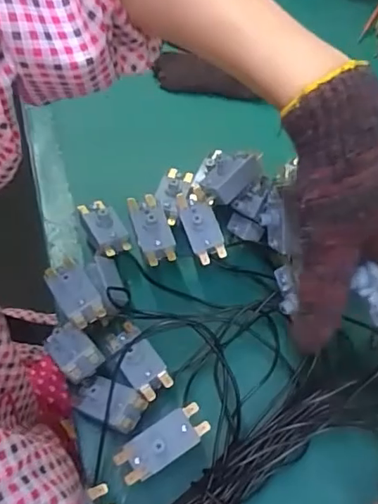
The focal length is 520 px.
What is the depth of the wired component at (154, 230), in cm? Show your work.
Edges: (134, 197), (156, 265)
Real size ~ 6.0 cm
Size in the image = sqrt((156 - 134)**2 + (265 - 197)**2) = 71 px
Depth = focal length * real size / size in the image = 520 * 6.0 / 71 = 43.9 cm
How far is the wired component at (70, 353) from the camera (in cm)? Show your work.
Edges: (54, 328), (92, 375)
Real size ~ 4.3 cm
Size in the image = sqrt((92 - 54)**2 + (375 - 328)**2) = 60 px
Depth = focal length * real size / size in the image = 520 * 4.3 / 60 = 37.3 cm
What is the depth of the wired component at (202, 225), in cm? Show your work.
Edges: (191, 185), (220, 258)
Real size ~ 6.6 cm
Size in the image = sqrt((220 - 191)**2 + (258 - 185)**2) = 79 px
Depth = focal length * real size / size in the image = 520 * 6.6 / 79 = 43.4 cm
